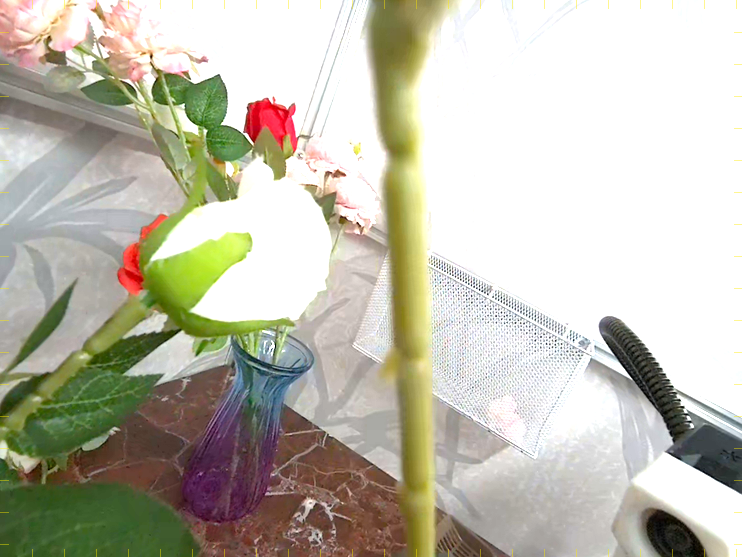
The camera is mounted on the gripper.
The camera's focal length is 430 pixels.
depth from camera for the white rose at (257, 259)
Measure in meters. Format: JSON {"answer_m": 0.135}
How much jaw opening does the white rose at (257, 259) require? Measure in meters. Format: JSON {"answer_m": 0.056}
